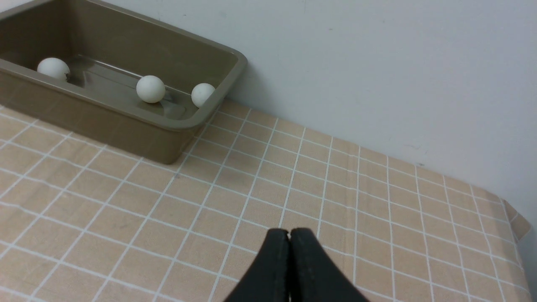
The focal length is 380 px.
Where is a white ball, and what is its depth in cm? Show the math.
Location: (149, 86)
Endpoints: (151, 75), (151, 102)
Apparent size = 102 - 75 = 27 px
True size ≈ 3.9 cm
Depth = focal length · true size / apparent size = 380 · 3.9 / 27 = 54.9 cm
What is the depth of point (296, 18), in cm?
54.0
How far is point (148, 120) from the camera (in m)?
0.409
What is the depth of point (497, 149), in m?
0.592
